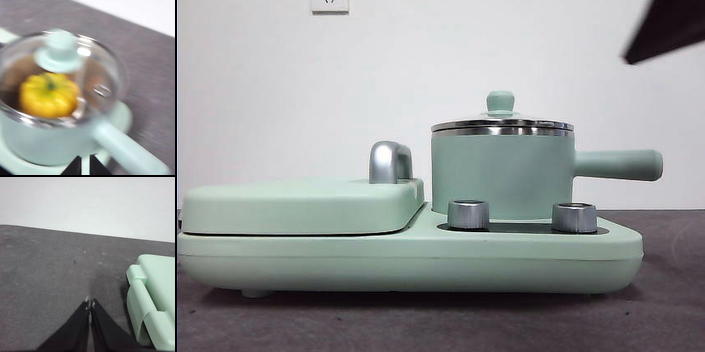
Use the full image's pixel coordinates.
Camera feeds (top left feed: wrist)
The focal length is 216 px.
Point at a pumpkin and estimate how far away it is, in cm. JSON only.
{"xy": [48, 95], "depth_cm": 27.8}
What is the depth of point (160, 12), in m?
0.607
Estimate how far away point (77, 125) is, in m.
0.211
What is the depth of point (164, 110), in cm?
42.9
